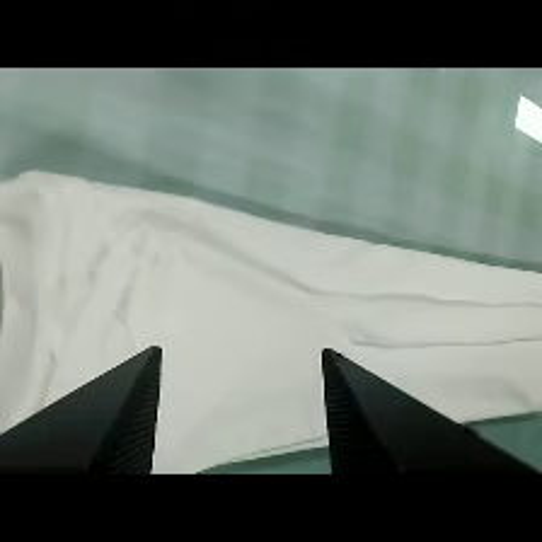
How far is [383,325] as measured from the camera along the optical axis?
20.04 inches

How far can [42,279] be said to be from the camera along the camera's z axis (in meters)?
0.32

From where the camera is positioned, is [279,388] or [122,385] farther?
[279,388]

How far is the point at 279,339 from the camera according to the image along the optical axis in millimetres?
436

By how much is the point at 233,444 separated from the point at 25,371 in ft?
0.53

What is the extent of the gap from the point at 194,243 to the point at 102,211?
0.07m

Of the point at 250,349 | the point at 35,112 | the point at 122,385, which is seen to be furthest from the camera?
the point at 250,349

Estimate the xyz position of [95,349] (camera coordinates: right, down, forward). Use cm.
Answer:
(-9.4, 4.1, 34.8)

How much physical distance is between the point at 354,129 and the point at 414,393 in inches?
9.90

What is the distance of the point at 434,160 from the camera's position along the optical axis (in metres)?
0.53

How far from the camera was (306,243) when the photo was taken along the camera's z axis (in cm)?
44.3

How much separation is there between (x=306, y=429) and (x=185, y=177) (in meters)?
0.22

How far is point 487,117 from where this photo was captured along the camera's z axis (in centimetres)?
57.5

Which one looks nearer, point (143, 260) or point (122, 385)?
point (122, 385)

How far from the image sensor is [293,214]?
0.43 metres

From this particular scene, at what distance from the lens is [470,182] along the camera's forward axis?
570mm

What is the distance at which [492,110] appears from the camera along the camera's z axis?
0.58m

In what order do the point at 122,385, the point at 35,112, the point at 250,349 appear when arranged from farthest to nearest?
the point at 250,349, the point at 35,112, the point at 122,385

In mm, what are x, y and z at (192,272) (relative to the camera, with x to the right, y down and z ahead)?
(-40, -5, 383)

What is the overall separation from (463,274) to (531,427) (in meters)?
0.24

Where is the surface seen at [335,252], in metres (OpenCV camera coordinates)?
(0.066, -0.022, 0.463)

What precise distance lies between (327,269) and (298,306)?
0.04 metres

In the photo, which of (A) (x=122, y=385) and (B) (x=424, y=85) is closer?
(A) (x=122, y=385)
